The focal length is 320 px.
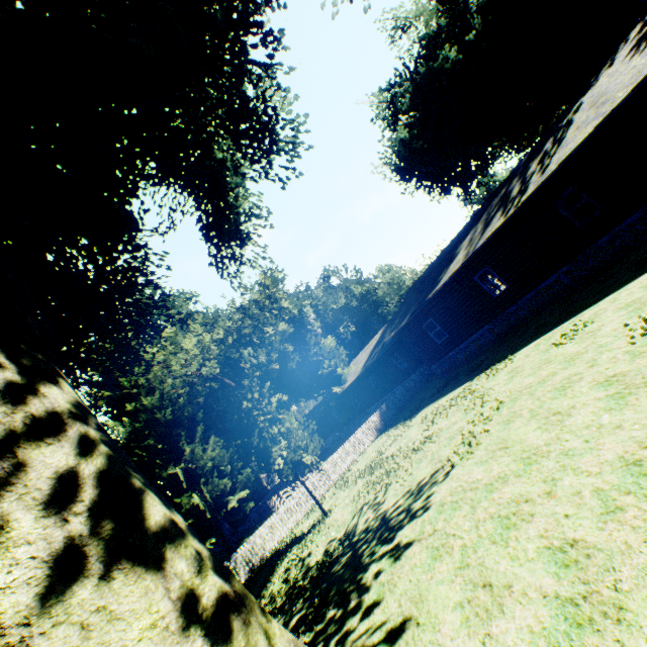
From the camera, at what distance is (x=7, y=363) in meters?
3.69

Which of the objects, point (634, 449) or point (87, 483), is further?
point (634, 449)

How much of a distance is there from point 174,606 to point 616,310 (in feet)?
38.5

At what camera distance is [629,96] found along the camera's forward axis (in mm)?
10953

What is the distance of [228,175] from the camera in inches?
731

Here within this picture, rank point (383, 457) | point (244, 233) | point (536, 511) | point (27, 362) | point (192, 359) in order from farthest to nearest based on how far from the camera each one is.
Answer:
point (192, 359), point (244, 233), point (383, 457), point (536, 511), point (27, 362)

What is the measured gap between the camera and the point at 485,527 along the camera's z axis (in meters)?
5.42

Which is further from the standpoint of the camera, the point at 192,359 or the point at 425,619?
the point at 192,359

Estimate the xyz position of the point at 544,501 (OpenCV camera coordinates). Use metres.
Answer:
(3.33, 2.69, 4.88)

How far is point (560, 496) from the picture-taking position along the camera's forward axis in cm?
472

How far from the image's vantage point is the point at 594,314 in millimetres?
10125

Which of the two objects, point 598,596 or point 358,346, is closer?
point 598,596

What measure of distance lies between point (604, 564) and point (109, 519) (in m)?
5.05

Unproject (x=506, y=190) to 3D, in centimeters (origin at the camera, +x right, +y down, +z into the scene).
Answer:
(998, -723, 1759)

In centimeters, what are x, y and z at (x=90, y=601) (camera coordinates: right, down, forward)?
(-183, 218, 255)

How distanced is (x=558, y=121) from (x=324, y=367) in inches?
1223

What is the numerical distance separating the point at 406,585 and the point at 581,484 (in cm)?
339

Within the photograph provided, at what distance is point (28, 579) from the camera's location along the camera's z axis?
2.48m

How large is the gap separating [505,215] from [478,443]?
449 inches

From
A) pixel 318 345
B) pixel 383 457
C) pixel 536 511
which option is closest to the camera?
pixel 536 511

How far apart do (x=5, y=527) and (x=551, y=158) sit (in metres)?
19.1

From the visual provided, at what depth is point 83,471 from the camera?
325cm

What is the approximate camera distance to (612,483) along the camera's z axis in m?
4.23
